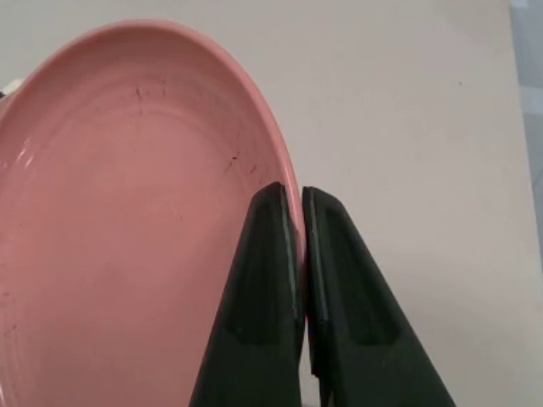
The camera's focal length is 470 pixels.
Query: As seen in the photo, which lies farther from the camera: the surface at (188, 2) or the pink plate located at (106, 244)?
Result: The surface at (188, 2).
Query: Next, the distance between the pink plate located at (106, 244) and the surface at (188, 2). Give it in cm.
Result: Around 60.8 centimetres.
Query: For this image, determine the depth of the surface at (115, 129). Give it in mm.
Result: Around 172 millimetres.
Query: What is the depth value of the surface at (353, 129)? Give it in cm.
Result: Around 50.5 centimetres.
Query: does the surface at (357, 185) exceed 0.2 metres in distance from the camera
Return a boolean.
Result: True
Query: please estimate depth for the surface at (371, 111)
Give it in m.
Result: Around 0.521 metres.
